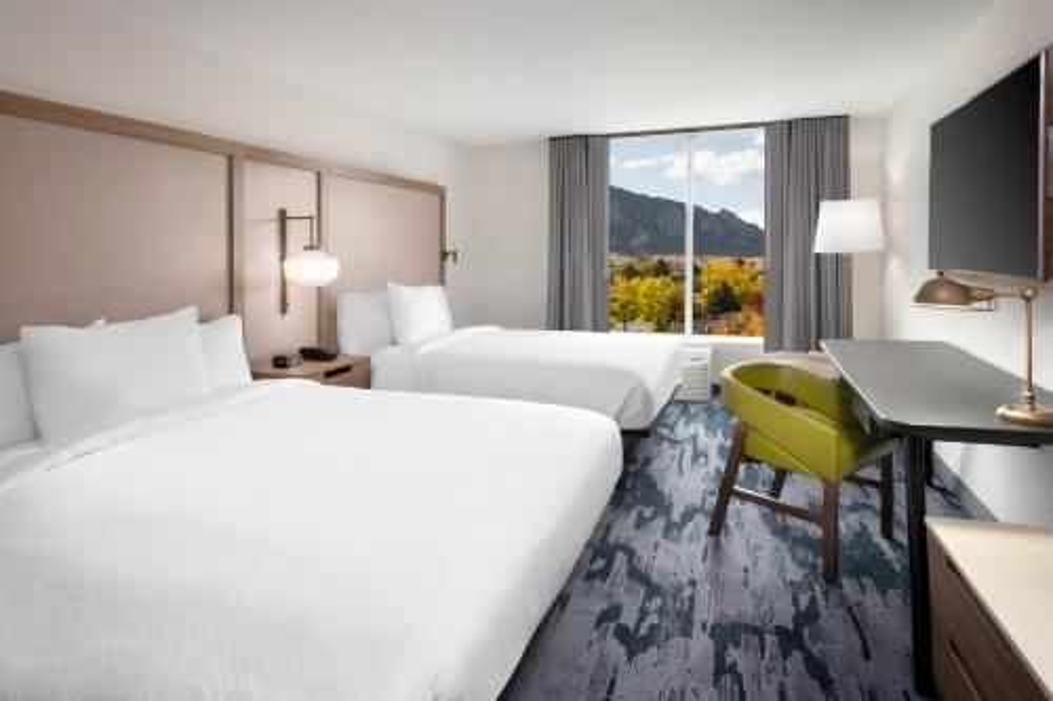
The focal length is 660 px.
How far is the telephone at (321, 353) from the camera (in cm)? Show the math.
Edges: (297, 351), (339, 354)
Real size parallel to the image plane: about 26.5 cm
Apparent size = sqrt((339 - 297)^2 + (354 - 351)^2) = 42 px
Depth = focal length * real size / apparent size = 660 * 26.5 / 42 = 416.4 cm
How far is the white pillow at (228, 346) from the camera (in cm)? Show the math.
Edges: (219, 317), (231, 386)
Real size parallel to the image plane: about 34.6 cm
Apparent size = sqrt((231 - 219)^2 + (386 - 317)^2) = 70 px
Depth = focal length * real size / apparent size = 660 * 34.6 / 70 = 326.2 cm
